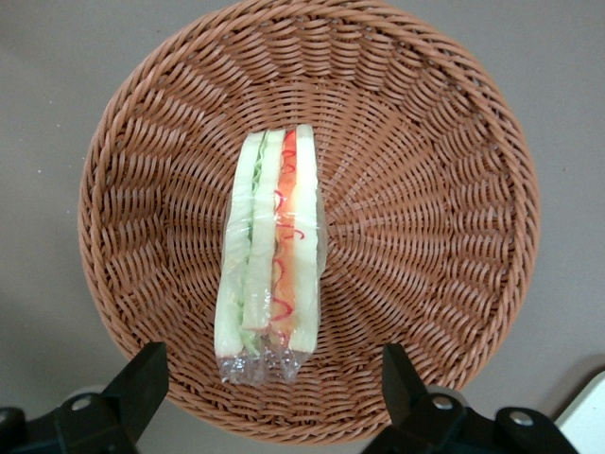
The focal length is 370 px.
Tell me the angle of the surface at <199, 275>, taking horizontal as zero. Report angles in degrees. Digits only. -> 5
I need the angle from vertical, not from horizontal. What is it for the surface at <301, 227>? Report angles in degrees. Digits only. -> 52
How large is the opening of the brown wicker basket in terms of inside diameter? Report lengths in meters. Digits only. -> 0.272
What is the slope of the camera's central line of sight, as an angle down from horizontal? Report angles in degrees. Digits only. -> 81
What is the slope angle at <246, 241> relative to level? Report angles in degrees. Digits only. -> 41
